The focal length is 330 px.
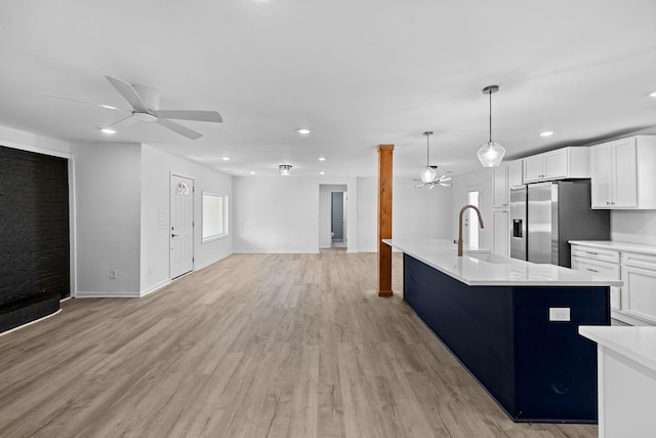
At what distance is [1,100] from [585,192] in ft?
22.5

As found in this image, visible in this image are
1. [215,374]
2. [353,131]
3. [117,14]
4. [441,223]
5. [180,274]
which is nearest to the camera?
[117,14]

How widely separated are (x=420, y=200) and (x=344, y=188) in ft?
8.63

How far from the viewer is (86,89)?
278cm

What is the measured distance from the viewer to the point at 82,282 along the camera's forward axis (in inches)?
200

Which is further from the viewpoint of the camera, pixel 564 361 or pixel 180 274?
pixel 180 274

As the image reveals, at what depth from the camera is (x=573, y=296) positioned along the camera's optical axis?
82.0 inches

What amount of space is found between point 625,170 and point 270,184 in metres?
8.00

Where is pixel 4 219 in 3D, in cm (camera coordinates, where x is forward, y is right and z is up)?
(398, -391, 0)

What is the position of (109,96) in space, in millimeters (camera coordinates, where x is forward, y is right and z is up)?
(2957, -1966, 1096)

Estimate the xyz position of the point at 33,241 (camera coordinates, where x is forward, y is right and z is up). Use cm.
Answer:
(438, -392, -30)

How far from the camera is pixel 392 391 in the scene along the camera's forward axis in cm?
241

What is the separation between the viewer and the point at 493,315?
2324mm

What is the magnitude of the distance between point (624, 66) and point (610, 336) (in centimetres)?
231

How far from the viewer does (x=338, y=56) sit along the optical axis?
2244mm

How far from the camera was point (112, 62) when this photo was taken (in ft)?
7.51

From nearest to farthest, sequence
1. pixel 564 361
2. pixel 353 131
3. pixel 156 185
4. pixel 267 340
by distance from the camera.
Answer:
pixel 564 361, pixel 267 340, pixel 353 131, pixel 156 185

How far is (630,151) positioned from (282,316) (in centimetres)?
475

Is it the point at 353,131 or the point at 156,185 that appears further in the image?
the point at 156,185

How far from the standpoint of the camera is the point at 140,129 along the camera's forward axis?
13.9 ft

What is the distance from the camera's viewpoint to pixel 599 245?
4.12 m

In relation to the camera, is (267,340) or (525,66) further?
(267,340)

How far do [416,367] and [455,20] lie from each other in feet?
8.36
